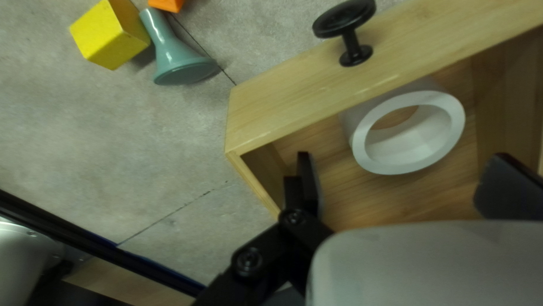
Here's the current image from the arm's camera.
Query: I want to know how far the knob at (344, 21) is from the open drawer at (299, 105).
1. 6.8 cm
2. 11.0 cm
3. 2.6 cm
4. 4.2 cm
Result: 4. 4.2 cm
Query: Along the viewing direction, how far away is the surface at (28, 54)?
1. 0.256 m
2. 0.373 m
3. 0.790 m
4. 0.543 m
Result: 1. 0.256 m
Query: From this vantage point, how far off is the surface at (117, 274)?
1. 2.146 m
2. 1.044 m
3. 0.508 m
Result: 3. 0.508 m
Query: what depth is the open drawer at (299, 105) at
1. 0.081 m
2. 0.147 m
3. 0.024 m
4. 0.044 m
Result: 2. 0.147 m
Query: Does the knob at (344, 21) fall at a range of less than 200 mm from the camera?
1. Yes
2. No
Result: 1. Yes
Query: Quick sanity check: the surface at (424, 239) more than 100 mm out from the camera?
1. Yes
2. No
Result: 2. No
